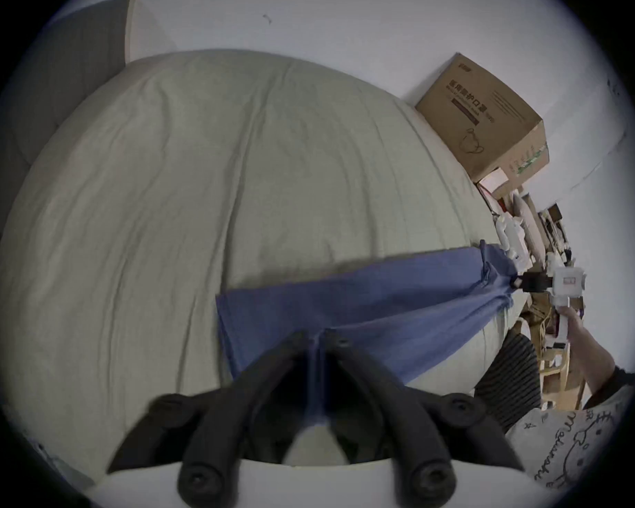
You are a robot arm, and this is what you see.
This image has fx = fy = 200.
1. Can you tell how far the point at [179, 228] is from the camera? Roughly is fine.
Relative to the camera, the point at [179, 228] sits at a depth of 16 cm.
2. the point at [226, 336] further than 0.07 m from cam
Yes
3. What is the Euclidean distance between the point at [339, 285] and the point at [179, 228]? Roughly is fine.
The actual distance between the point at [339, 285] and the point at [179, 228] is close to 17 cm.
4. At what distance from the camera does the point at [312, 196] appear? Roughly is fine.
Looking through the camera, the point at [312, 196] is about 24 cm away.
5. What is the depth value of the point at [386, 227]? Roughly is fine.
The depth of the point at [386, 227] is 27 cm.
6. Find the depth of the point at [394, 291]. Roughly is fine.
The camera sees the point at [394, 291] at a depth of 22 cm.
